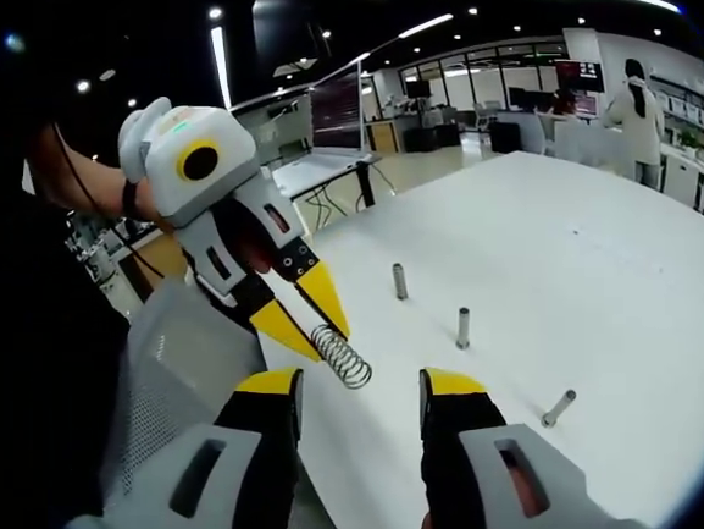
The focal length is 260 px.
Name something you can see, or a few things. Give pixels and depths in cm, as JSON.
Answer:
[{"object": "bare pins", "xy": [463, 326], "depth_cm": 25.3}]

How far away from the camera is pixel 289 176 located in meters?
0.65

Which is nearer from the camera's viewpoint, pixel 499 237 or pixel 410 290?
pixel 410 290

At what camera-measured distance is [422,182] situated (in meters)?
3.02

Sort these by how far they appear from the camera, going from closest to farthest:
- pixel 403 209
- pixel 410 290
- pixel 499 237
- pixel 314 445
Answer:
pixel 314 445 < pixel 410 290 < pixel 499 237 < pixel 403 209

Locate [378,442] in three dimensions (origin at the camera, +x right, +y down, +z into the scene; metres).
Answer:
(0.025, 0.172, 0.206)

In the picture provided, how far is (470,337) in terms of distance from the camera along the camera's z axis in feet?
0.92

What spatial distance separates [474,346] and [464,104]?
6047 millimetres

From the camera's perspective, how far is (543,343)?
0.23 metres

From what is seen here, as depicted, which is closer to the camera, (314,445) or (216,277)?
(216,277)

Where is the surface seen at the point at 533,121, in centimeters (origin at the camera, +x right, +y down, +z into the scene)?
(288.5, -225.4, 287.5)

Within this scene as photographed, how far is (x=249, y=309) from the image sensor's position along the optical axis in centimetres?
14.3

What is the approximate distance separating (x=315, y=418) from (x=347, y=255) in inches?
12.95

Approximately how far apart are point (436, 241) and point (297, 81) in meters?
6.33

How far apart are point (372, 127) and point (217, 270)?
18.180ft

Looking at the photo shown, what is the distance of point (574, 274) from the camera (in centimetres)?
29.3

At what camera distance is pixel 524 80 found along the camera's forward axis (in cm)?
354.1

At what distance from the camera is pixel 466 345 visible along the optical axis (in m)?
0.27
